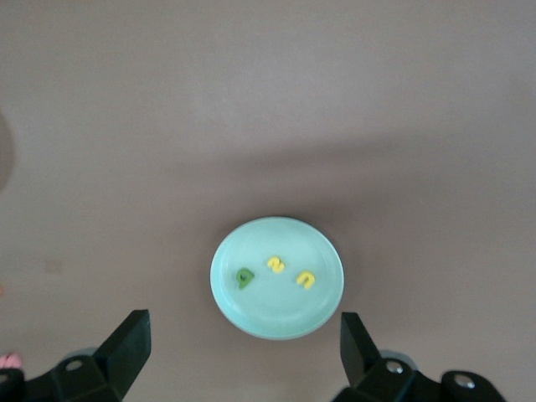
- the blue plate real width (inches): 8
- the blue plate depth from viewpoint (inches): 20
